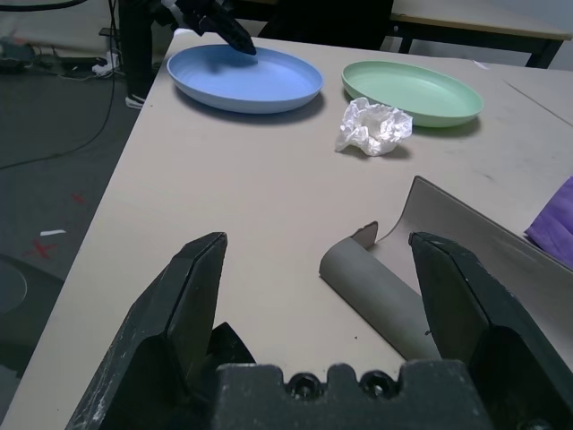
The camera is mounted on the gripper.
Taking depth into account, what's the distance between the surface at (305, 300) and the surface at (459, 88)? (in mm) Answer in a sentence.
I get 451 mm.

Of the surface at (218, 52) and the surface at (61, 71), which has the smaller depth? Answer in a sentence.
The surface at (218, 52) is closer.

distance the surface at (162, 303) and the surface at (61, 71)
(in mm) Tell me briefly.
Looks like 2865 mm.

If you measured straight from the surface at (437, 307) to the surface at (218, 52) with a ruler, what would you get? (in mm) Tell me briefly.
Straight line: 497 mm.

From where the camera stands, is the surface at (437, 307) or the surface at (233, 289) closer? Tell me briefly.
Closer: the surface at (437, 307)

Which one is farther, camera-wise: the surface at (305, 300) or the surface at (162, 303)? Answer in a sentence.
That would be the surface at (305, 300).

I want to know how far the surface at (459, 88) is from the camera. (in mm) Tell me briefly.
512 mm, roughly.

